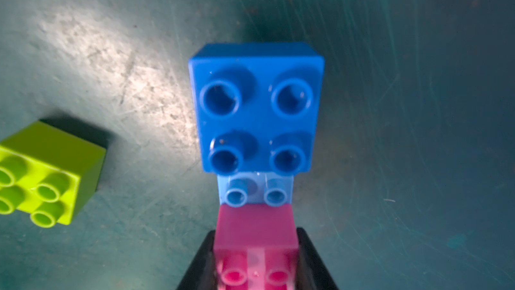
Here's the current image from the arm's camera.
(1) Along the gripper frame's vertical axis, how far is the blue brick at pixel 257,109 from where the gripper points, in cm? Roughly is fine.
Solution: up by 7 centimetres
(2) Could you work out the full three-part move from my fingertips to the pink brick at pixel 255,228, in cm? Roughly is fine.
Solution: left by 0 centimetres, up by 2 centimetres, back by 1 centimetre
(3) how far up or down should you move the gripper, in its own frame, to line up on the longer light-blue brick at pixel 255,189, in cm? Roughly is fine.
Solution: up by 3 centimetres
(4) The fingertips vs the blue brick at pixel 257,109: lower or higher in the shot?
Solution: lower
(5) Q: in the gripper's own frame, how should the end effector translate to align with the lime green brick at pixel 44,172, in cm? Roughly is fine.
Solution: left by 9 centimetres, up by 3 centimetres
